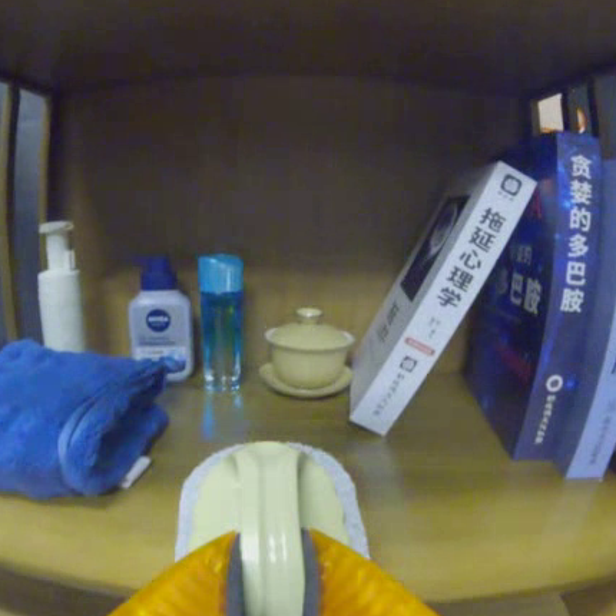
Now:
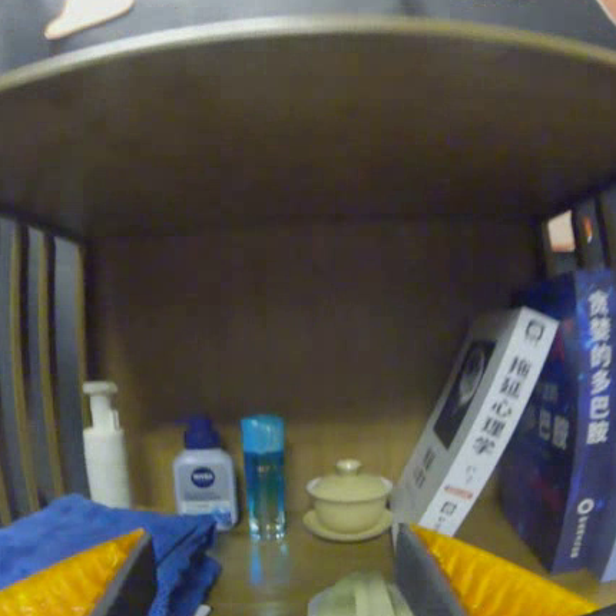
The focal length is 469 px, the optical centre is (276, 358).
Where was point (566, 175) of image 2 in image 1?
[559, 55]
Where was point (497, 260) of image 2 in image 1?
[482, 128]
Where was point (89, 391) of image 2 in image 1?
[46, 232]
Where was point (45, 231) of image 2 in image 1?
[10, 83]
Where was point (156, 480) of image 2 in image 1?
[113, 326]
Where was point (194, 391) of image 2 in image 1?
[156, 235]
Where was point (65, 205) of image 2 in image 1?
[34, 56]
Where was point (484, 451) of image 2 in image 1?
[449, 304]
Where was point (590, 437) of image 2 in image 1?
[564, 304]
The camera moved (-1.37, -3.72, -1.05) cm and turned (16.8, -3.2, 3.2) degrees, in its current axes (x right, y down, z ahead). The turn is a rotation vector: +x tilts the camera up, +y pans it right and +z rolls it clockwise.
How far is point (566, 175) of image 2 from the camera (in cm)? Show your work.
In image 1: (559, 55)
Lens distortion: too large to triangulate
Depth ≈ 31.9 cm
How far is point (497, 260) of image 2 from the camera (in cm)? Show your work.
In image 1: (482, 128)
Lens distortion: too large to triangulate
Depth ≈ 48.5 cm
